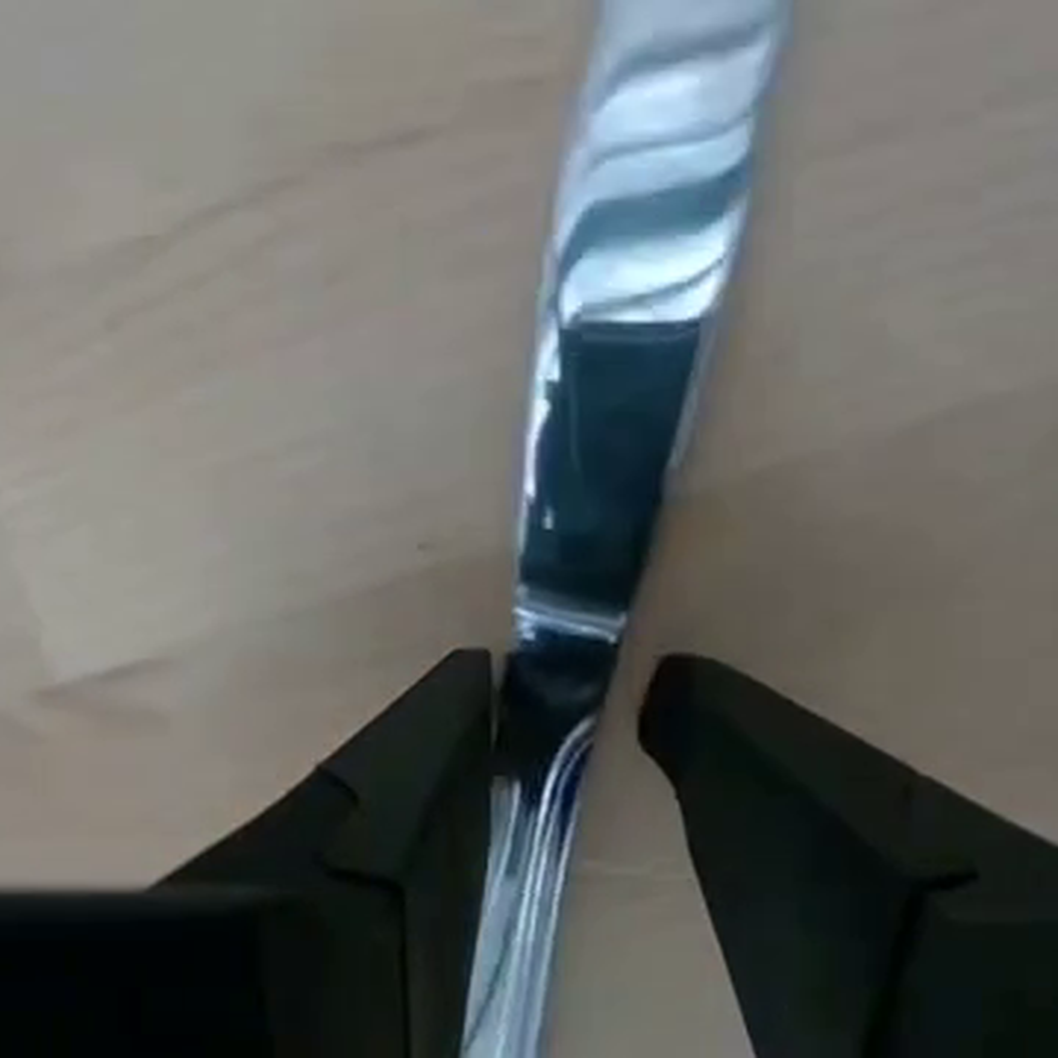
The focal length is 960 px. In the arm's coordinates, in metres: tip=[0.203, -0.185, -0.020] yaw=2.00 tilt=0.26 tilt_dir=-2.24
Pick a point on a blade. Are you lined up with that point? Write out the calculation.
Blade: at (659, 160)
Spot straight below the gripper: (598, 687)
Offset right in the picture ≈ 0.005 m
Offset up in the picture ≈ 0.056 m
Picture right, in the arm's axes = (cos(yaw), sin(yaw)) = (cos(2.00), sin(2.00)) = (-0.416, 0.909)
Picture up, in the arm's axes = (-sin(yaw), cos(yaw)) = (-0.909, -0.416)
Move = offset right × picture right + offset up × picture up = 0.005 × (-0.416, 0.909) + 0.056 × (-0.909, -0.416) = (-0.053, -0.019) m
Target = tip + move = (0.203, -0.185) + (-0.053, -0.019) = (0.150, -0.204) m
Distance to move = √((-0.053)² + (-0.019)²) = 0.056 m
Lined up (within 0.02 m)? 0.056 ≥ 0.02, so no
